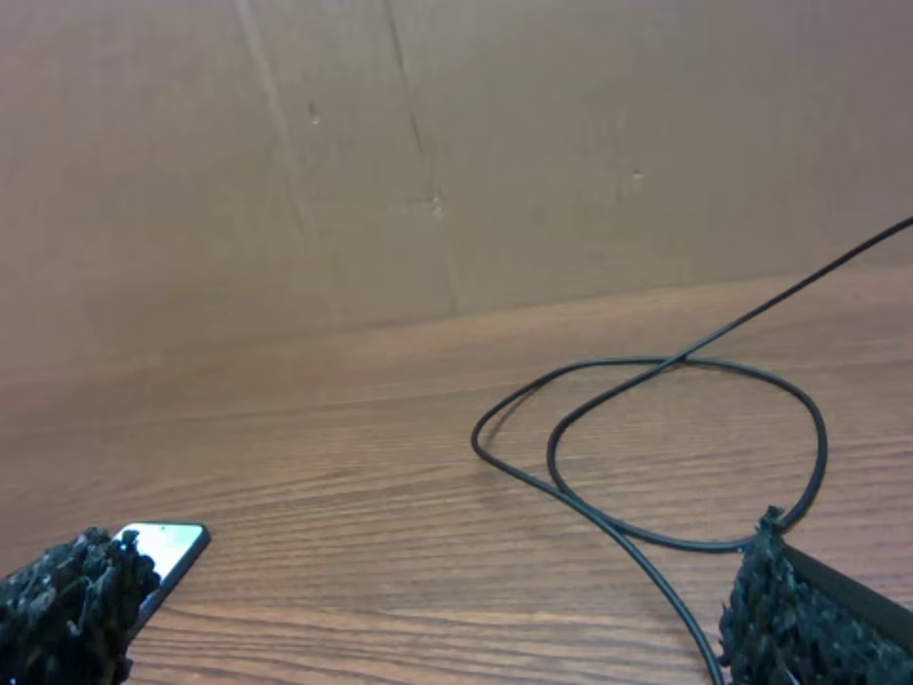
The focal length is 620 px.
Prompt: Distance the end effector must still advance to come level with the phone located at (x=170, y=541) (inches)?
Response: Close to 10 inches.

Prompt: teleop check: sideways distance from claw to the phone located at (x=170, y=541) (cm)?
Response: 18 centimetres left, approximately.

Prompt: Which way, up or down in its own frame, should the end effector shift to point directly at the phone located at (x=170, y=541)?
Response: Go down.

